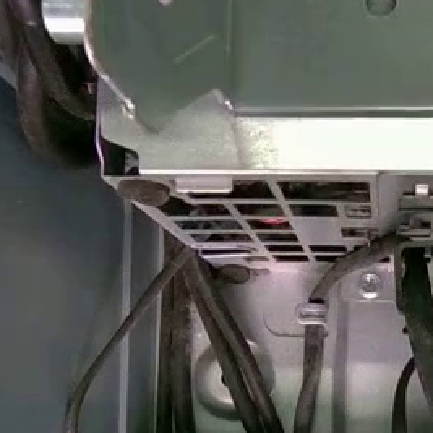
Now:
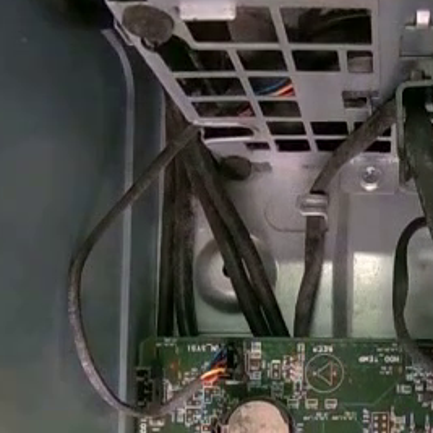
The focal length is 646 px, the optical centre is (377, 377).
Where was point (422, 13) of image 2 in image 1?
[421, 186]
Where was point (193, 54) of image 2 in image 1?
[190, 206]
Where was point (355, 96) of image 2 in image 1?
[354, 230]
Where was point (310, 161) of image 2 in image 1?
[309, 268]
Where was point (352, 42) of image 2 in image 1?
[351, 200]
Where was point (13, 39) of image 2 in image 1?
[9, 204]
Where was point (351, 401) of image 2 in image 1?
out of view
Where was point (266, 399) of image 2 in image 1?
out of view
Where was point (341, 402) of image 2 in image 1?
out of view
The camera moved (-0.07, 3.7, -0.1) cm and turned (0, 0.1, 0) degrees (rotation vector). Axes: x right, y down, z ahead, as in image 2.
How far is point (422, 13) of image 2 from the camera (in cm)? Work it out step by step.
Match in image 1: (421, 186)
Lens distortion: too large to triangulate
Depth by eye: about 13.4 cm
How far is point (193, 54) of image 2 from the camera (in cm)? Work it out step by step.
Match in image 1: (190, 206)
Lens distortion: too large to triangulate
Depth by eye: about 15.3 cm
